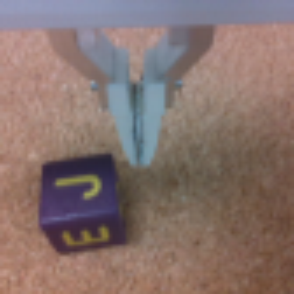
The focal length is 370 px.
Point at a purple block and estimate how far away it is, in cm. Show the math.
Position in the image: (78, 201)
Opposite edges: (72, 158), (85, 245)
Size in pixels = √((85 − 72)² + (245 − 158)²) = 88 px
True size ≈ 4.1 cm
Depth = focal length × true size ÷ size in pixels = 370 × 4.1 ÷ 88 = 17.2 cm
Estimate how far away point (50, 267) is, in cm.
18.2
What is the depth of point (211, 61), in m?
0.26
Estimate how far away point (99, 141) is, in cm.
22.6
